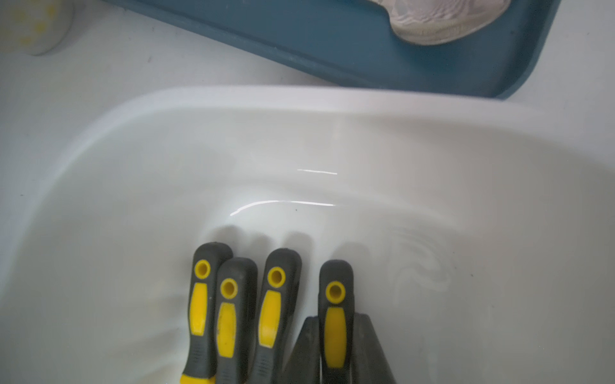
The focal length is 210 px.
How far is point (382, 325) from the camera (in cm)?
10.2
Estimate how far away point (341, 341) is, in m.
0.079
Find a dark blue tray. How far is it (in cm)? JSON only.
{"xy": [334, 39], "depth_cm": 11.9}
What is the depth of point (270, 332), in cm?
9.7
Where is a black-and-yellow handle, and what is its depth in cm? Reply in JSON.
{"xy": [282, 266], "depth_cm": 10.2}
